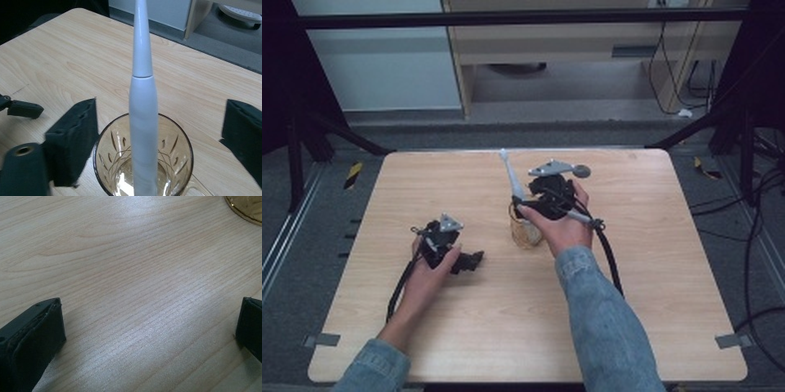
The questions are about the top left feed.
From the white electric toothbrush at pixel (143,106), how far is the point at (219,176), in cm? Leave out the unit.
16.3
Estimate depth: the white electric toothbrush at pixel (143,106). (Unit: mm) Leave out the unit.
129
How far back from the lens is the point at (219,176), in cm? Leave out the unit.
21.5
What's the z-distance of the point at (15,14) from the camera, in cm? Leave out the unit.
120.0
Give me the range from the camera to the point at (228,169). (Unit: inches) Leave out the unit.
8.6
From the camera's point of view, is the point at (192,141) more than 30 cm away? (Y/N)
N.
